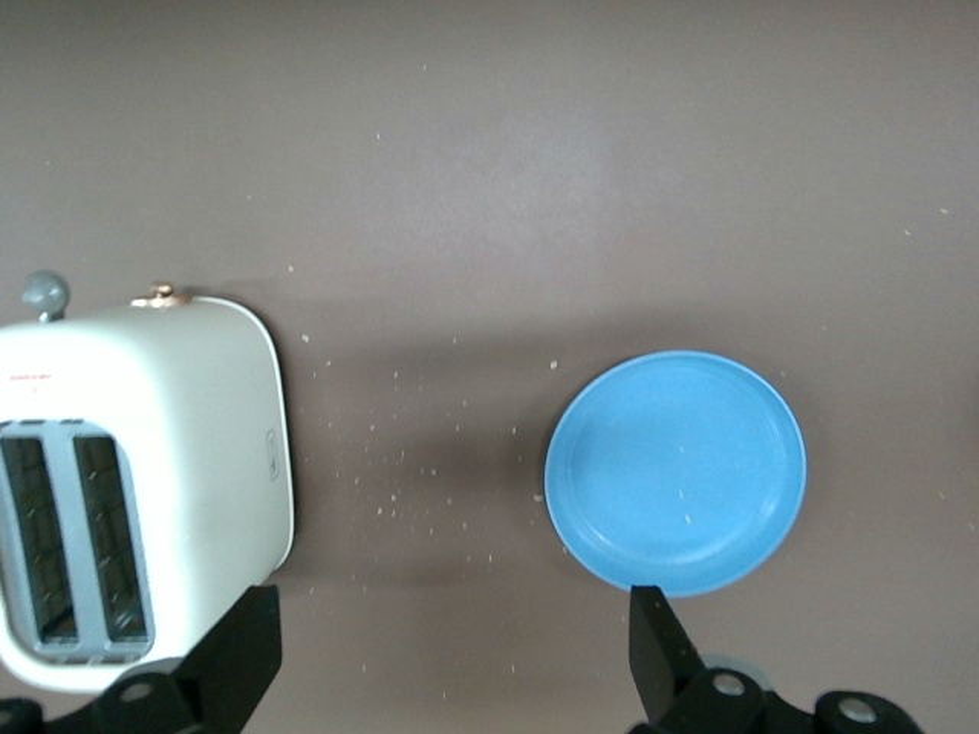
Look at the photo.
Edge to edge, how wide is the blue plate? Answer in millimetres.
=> 198
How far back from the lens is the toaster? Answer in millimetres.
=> 320
